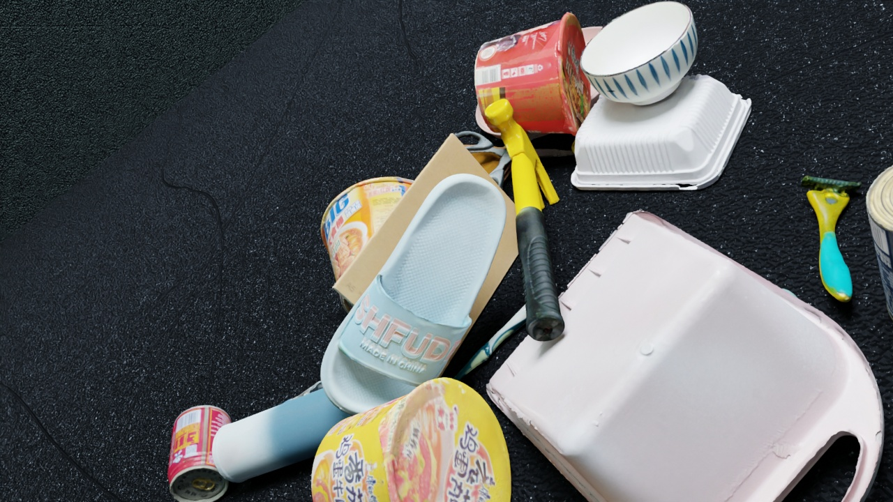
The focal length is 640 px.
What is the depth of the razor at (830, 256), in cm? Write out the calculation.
Edges: (842, 180), (833, 297)
Actual span across the view ≈ 9.2 cm
Span in pixels = √((842 - 833)² + (297 - 180)²) = 117 px
Depth = focal length × actual span / span in pixels = 640 × 9.2 / 117 = 50.3 cm
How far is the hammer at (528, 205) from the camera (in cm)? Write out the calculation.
Edges: (505, 98), (555, 339)
Actual span across the view ≈ 24.4 cm
Span in pixels = √((555 - 505)² + (339 - 98)²) = 246 px
Depth = focal length × actual span / span in pixels = 640 × 24.4 / 246 = 63.5 cm
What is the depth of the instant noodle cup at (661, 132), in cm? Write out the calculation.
Edges: (578, 130), (742, 130)
Actual span across the view ≈ 17.8 cm
Span in pixels = 742 - 578 = 164 px
Depth = focal length × actual span / span in pixels = 640 × 17.8 / 164 = 69.5 cm
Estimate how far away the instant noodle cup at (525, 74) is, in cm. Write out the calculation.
Edges: (566, 12), (566, 134)
Actual span across the view ≈ 14.4 cm
Span in pixels = 134 - 12 = 122 px
Depth = focal length × actual span / span in pixels = 640 × 14.4 / 122 = 75.5 cm
